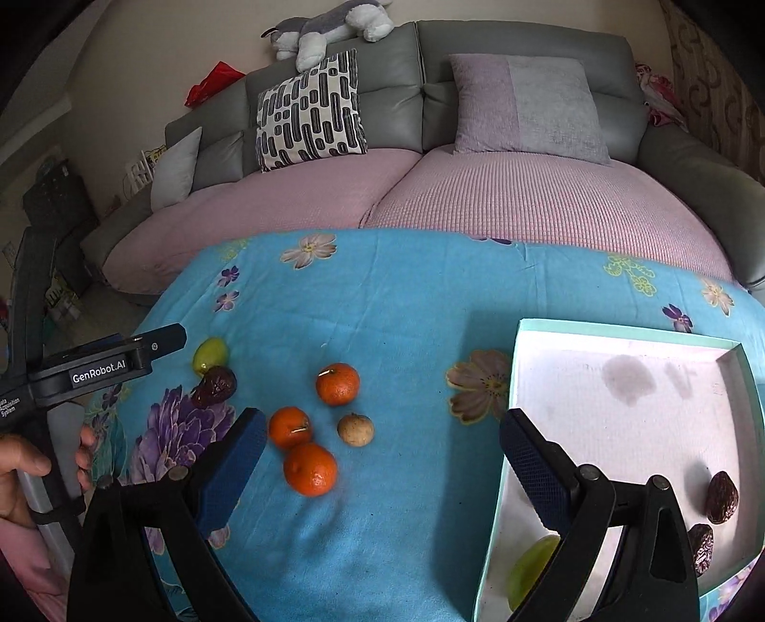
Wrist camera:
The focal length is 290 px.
> A gripper starting at the camera moves straight at a fixed speed. Which of the tangerine at (309, 465) or the green fruit at (213, 350) takes more time to reach?
The green fruit.
> Is it accurate to tell a viewer of this photo that the green fruit at (213, 350) sits on the left side of the brown round fruit at (354, 428)?
Yes.
> For a person standing where the camera is and facing the same way, which hand, right or left, is nearer to the green fruit at (213, 350)?
Left.
> Leaving out the nearer of the green fruit at (213, 350) and the tangerine at (309, 465) to the camera, is the green fruit at (213, 350) the one left?
Yes.
> If you scatter-plot the objects' pixel coordinates on matplotlib's default y-up axes without inverting them, which of the tangerine at (309, 465) or the green fruit at (213, 350) is plotted lower?
The green fruit.
